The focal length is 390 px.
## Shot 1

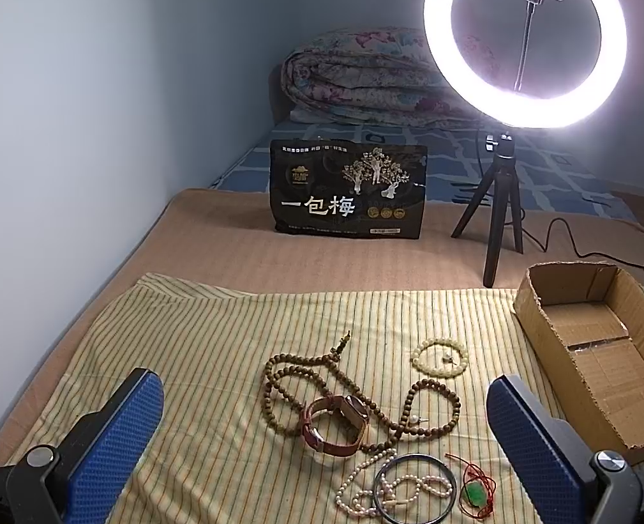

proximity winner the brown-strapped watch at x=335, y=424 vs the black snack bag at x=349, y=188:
the brown-strapped watch
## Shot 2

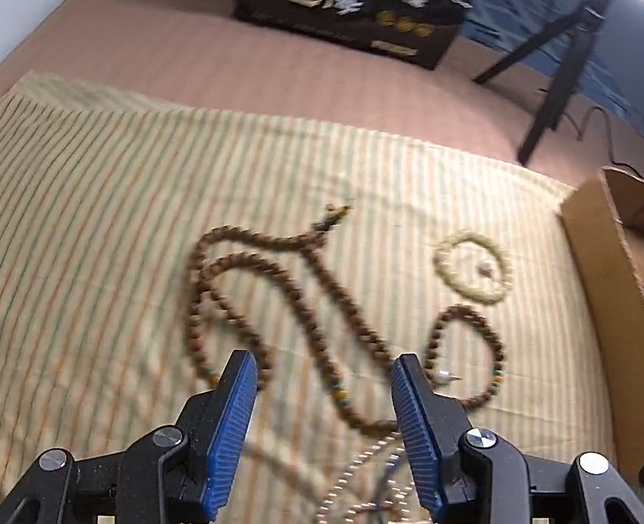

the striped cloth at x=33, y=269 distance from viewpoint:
18.3 cm
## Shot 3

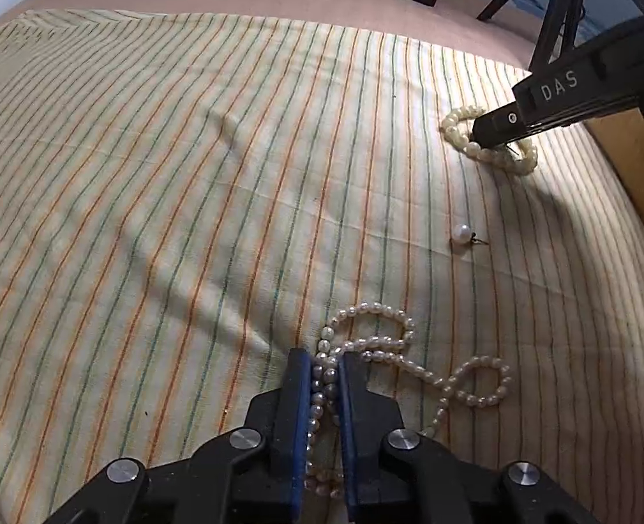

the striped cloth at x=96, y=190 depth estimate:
14.2 cm
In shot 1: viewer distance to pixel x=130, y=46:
49.4 cm
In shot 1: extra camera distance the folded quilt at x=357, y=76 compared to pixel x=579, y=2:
82.5 cm
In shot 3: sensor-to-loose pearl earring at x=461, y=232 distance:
15.3 cm
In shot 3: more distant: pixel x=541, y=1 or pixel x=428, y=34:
pixel x=541, y=1
